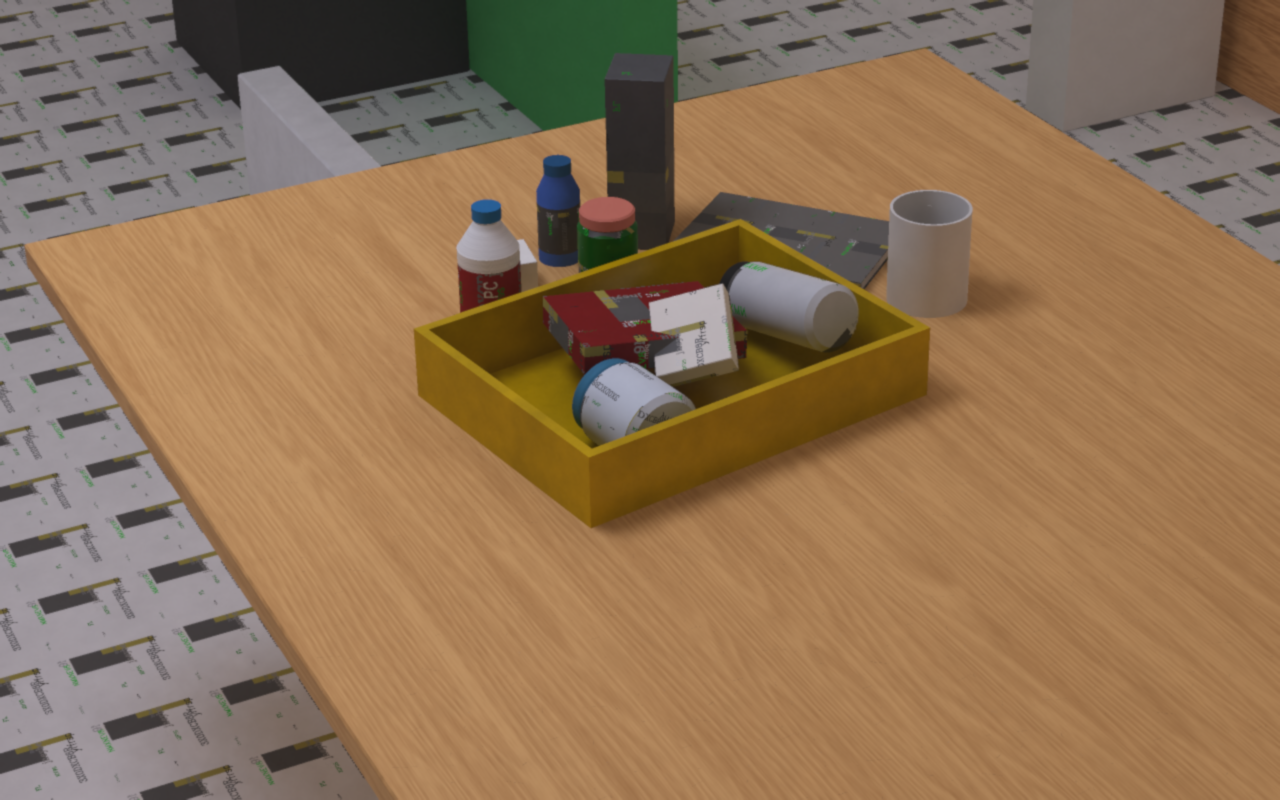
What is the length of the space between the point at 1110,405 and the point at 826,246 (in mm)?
413

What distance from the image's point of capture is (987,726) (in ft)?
6.540

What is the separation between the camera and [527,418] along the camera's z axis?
228.8 centimetres

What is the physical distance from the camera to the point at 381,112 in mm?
4775

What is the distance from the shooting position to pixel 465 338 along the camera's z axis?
2.456 metres

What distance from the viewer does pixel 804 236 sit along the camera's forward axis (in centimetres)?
272.5

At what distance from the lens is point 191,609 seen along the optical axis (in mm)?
3348

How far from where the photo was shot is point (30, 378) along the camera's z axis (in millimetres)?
3899

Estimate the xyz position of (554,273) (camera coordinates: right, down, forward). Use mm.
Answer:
(-92, -136, 2687)

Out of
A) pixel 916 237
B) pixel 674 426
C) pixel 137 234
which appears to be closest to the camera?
pixel 674 426

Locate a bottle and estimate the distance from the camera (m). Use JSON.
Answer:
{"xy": [487, 258], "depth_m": 2.488}

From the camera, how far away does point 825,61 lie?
195.35 inches

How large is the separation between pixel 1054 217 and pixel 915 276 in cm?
29.4

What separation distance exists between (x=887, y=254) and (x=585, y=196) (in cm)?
36.9

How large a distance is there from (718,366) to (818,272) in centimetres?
21.6

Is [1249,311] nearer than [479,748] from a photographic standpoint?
No

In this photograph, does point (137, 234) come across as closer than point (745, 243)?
No

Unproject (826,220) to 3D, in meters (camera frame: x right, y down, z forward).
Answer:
(0.206, -0.198, 2.758)
